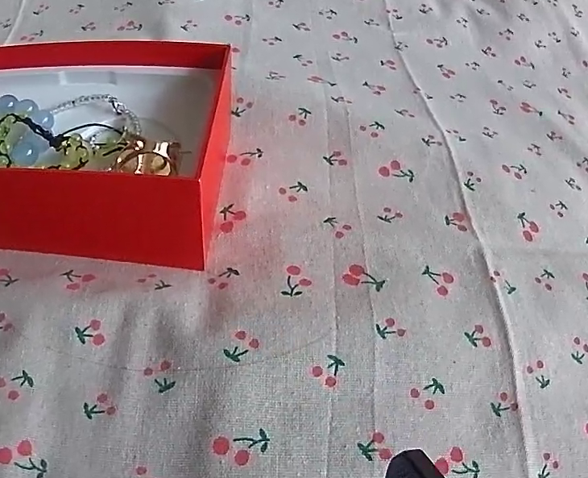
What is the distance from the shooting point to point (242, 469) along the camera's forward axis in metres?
0.149

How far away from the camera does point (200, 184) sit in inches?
6.63

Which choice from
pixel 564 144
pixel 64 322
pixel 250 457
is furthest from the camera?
pixel 564 144

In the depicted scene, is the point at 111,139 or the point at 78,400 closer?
the point at 78,400

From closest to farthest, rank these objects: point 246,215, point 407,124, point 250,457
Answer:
1. point 250,457
2. point 246,215
3. point 407,124

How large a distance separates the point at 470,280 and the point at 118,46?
0.196 metres

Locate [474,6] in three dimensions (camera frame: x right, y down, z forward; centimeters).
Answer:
(17.0, -20.9, 39.1)

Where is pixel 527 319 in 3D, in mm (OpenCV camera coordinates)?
(106, 31, 204)

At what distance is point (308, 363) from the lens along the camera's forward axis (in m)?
0.177

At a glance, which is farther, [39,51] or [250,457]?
[39,51]

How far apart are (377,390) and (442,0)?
14.08 inches

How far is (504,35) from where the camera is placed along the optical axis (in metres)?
0.376

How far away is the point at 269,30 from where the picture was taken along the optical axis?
13.36 inches

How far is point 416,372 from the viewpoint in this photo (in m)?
0.181

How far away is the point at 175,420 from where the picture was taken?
0.159 meters

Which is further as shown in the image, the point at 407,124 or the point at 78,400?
the point at 407,124

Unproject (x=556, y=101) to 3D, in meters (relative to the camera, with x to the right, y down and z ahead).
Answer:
(0.209, -0.112, 0.340)

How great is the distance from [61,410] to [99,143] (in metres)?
0.117

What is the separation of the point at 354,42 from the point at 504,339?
0.801ft

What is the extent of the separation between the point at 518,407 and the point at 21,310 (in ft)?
0.673

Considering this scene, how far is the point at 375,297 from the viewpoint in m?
0.202

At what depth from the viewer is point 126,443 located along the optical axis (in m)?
0.152

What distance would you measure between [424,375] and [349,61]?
22.8 cm
